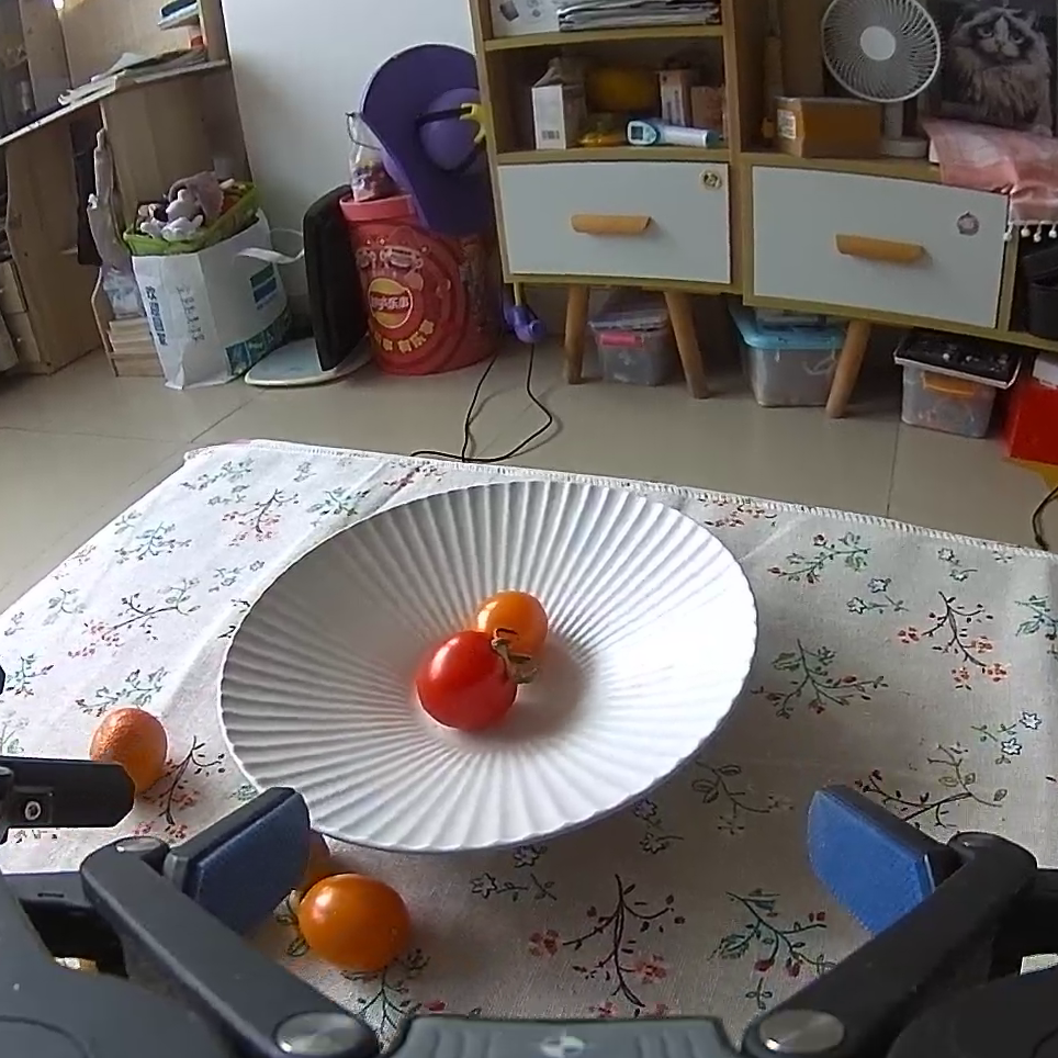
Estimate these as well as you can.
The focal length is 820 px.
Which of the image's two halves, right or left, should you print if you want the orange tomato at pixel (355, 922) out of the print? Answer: Right.
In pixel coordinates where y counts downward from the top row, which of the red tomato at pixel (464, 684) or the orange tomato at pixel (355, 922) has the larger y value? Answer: The orange tomato.
